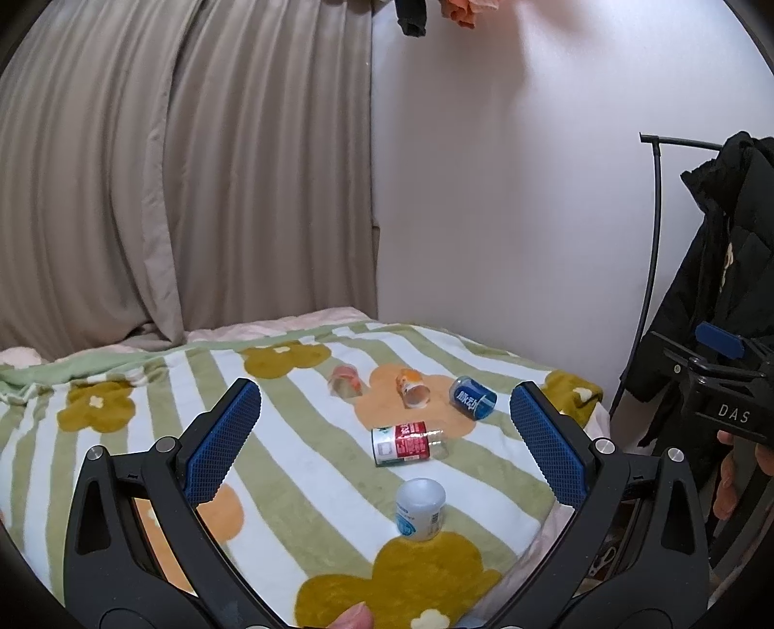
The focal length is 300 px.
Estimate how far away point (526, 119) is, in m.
0.643
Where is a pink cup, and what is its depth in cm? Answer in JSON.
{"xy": [345, 380], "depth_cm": 64.8}
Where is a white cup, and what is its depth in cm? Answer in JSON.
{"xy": [420, 509], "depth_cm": 28.9}
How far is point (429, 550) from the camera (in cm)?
28.4
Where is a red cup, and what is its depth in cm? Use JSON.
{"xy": [402, 443], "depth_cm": 44.5}
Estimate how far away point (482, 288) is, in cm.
90.4
